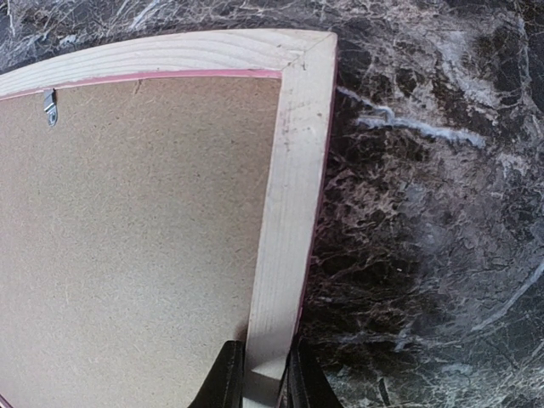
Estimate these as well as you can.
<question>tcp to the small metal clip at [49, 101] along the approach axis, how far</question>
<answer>Approximately 2.4 in</answer>
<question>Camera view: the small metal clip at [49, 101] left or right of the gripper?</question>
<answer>Left</answer>
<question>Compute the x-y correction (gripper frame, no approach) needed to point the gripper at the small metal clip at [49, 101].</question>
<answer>4.2 in to the left, 3.4 in up</answer>
